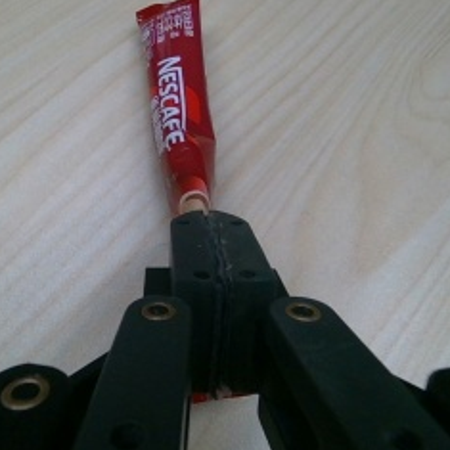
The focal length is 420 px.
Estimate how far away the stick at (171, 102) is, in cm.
13.5
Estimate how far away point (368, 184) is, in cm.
14.6
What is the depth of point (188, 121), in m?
0.124
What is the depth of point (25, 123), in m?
0.151
